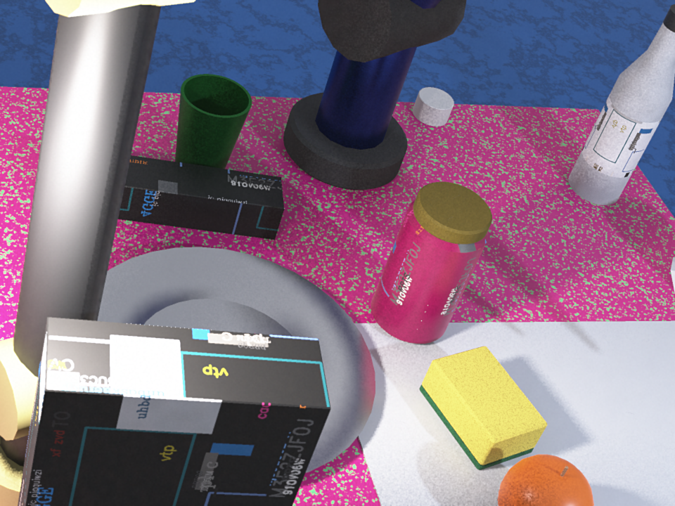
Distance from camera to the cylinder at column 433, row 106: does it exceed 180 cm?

no

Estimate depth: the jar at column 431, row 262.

103.8 cm

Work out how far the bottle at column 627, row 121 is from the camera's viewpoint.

128.2 cm

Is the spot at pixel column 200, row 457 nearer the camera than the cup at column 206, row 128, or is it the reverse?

the spot at pixel column 200, row 457

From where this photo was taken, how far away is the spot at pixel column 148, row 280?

106.3 cm

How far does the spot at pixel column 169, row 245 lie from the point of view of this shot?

112.1 cm

